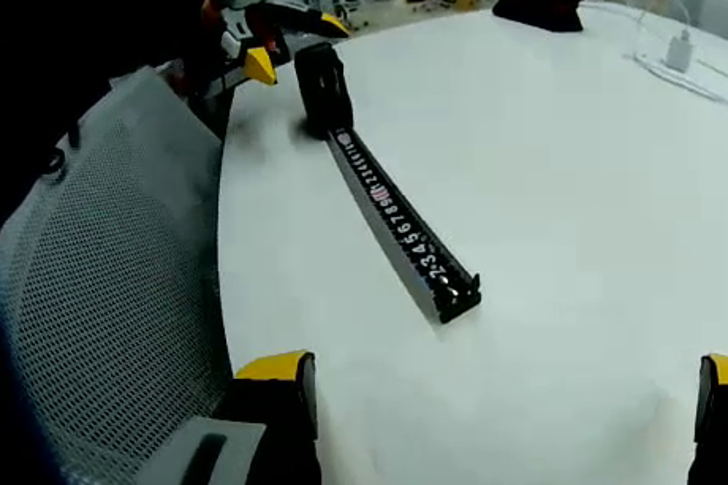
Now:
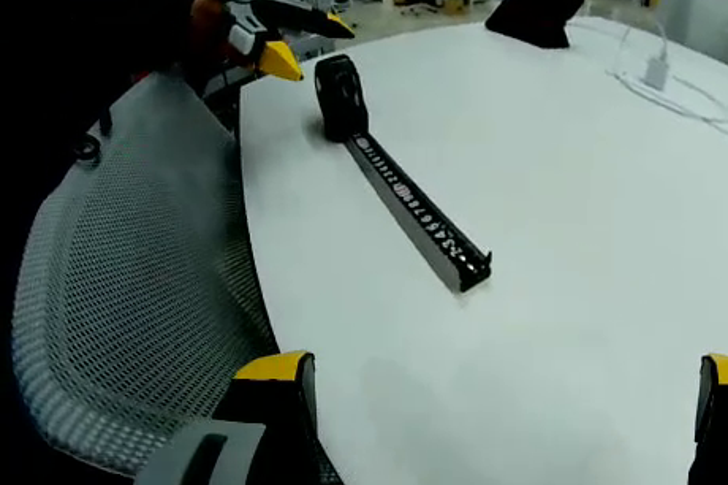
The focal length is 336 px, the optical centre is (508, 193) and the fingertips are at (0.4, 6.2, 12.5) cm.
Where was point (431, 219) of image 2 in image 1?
[409, 228]
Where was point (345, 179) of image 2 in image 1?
[324, 180]
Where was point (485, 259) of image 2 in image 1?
[472, 282]
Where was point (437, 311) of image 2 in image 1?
[416, 340]
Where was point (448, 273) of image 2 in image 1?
[426, 300]
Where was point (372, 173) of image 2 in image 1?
[350, 174]
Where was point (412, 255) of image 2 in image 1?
[387, 274]
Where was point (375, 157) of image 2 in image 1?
[355, 155]
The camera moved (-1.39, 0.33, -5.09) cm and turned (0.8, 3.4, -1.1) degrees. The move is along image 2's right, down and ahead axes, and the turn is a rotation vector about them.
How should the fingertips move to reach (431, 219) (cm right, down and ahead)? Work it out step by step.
Match in image 1: (409, 228)
Lens distortion: small
Without the rotation = (409, 228) rotated by (-0.8, -3.4, 1.1) degrees = (386, 231)
Disparity in x = 386 - 431 = -45 px
Pixels from centre = 386 - 508 = -122 px
Depth = (focal length * move right - pixels from centre * move ahead) / disparity = (336 * (-1.39) - (-122) * (-5.09)) / (-45) = (-467.04 - 620.98) / (-45) = -1088.02 / (-45) = 24.2 cm
Right of the camera: about -5.7 cm
Down from the camera: about 1.9 cm
Offset = (right, down, depth) - fingertips = (-5.7, 1.9, 24.2) - (0.4, 6.2, 12.5) = (-6.1, -4.3, 11.7) cm
Between the fingers? no
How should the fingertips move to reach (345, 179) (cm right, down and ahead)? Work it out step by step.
Match in image 1: (324, 180)
Lens distortion: too large to triangulate
Estimated depth: about 28.5 cm
Right of the camera: about -15.0 cm
Down from the camera: about -1.2 cm
Offset = (right, down, depth) - fingertips = (-15.0, -1.2, 28.5) - (0.4, 6.2, 12.5) = (-15.4, -7.4, 16.0) cm
Between the fingers? no
